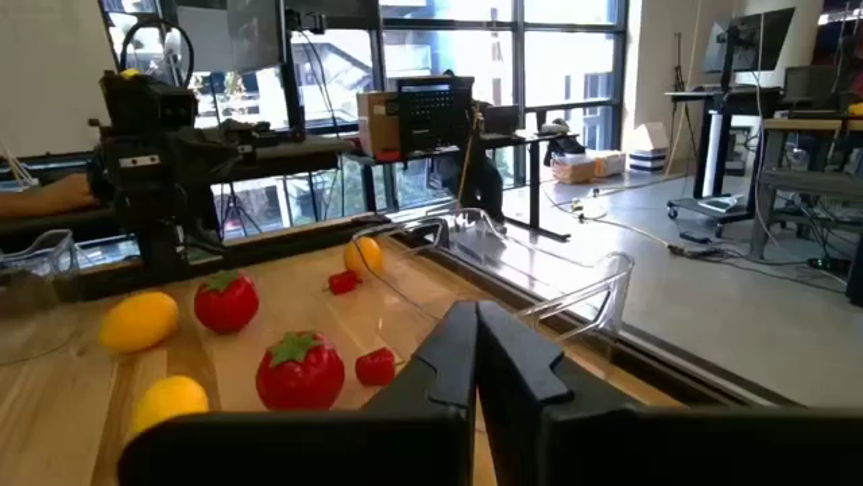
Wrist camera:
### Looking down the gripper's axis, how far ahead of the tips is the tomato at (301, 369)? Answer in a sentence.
Along the gripper's pointing direction, the tomato at (301, 369) lies ahead of the fingertips by 18.2cm.

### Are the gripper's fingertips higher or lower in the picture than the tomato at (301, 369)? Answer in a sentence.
The gripper's fingertips are higher in the picture.

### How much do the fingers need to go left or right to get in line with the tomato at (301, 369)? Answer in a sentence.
Lining my fingers up with the tomato at (301, 369) takes a sideways move of 11.7cm left.

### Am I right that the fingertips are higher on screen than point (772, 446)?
Yes.

